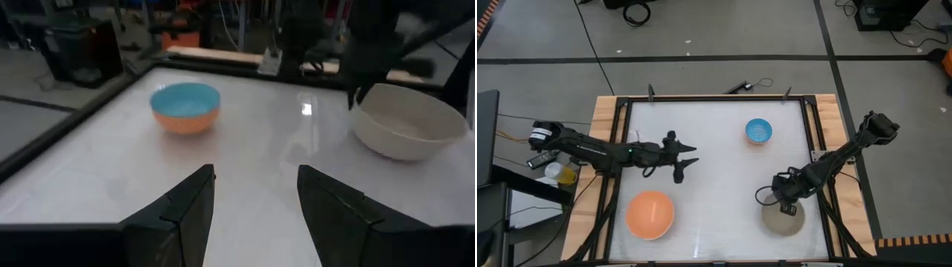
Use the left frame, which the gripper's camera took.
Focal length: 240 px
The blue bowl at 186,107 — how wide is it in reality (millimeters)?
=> 116 millimeters
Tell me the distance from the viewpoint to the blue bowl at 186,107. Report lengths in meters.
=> 0.471 meters
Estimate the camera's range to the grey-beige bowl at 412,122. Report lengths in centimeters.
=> 46.2 centimeters
